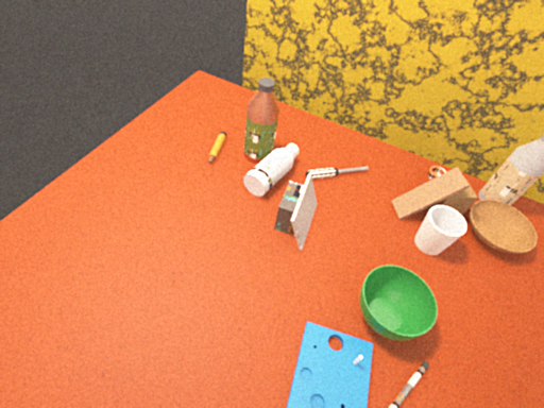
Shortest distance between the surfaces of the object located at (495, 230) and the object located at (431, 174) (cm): 9.2
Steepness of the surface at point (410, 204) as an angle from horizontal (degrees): 45
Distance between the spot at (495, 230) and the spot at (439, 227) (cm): 14.5
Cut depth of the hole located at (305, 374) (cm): 0.5
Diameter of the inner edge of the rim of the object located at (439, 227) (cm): 6.2
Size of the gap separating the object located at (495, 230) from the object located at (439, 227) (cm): 5.7
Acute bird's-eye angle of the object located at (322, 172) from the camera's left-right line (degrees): 15
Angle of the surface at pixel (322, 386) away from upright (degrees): 90
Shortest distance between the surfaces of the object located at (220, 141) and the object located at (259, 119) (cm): 4.9
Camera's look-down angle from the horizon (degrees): 50
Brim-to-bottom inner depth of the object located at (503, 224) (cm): 3.2
